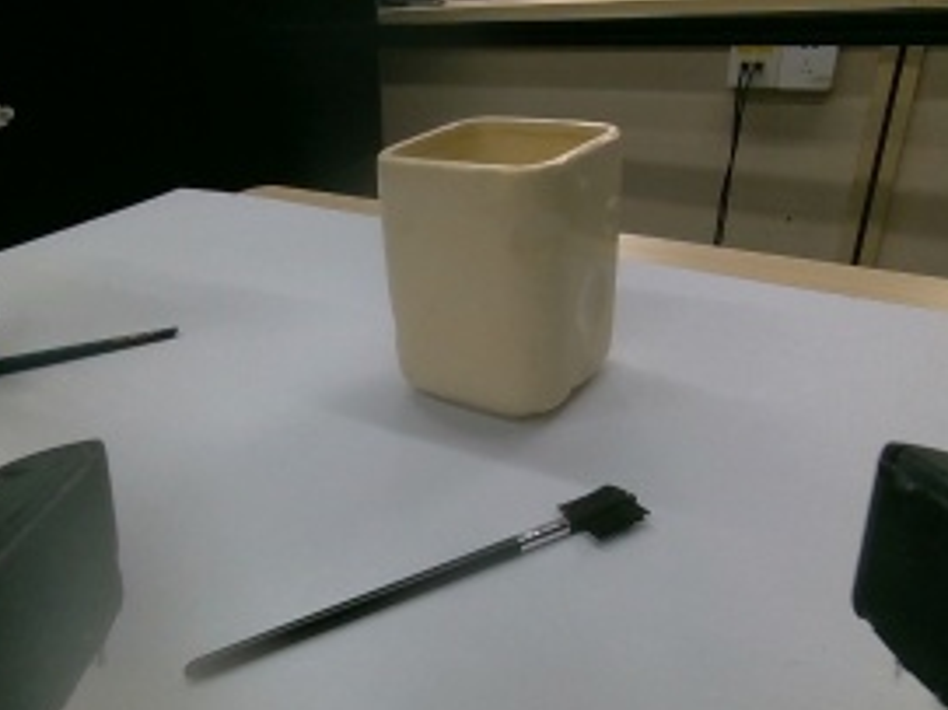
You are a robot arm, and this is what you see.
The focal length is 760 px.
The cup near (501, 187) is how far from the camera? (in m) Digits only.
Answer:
0.274
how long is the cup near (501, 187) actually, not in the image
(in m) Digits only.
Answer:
0.138
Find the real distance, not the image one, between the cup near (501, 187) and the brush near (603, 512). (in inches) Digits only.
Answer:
4.8
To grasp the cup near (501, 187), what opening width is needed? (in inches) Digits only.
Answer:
3.8
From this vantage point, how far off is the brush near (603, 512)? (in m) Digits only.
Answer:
0.272
